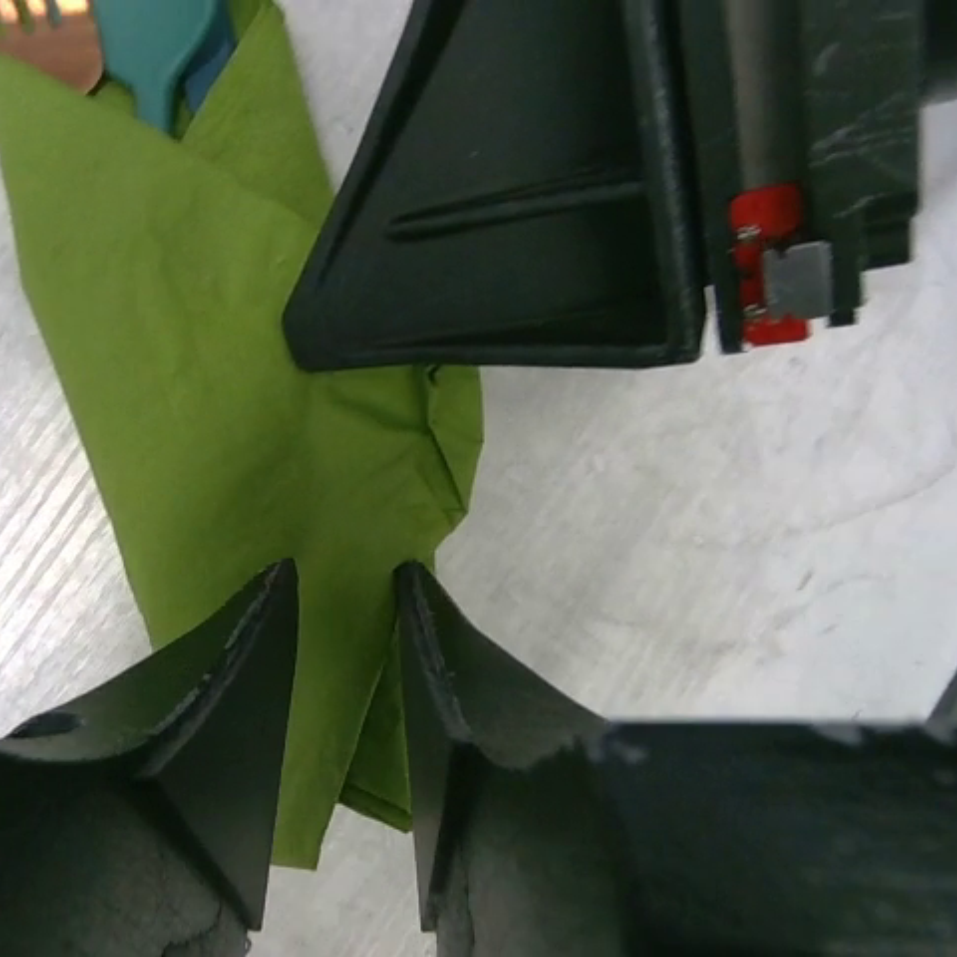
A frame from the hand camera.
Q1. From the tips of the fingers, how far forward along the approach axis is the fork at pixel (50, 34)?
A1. Roughly 9.6 centimeters.

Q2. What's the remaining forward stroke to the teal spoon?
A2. Roughly 9.6 centimeters.

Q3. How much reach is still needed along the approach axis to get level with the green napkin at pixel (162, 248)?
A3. Roughly 5.3 centimeters.

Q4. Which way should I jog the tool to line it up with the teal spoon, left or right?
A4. Left.

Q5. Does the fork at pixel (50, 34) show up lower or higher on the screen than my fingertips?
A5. Higher.

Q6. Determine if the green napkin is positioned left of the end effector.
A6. Yes.

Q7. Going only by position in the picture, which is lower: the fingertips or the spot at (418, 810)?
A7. The spot at (418, 810).

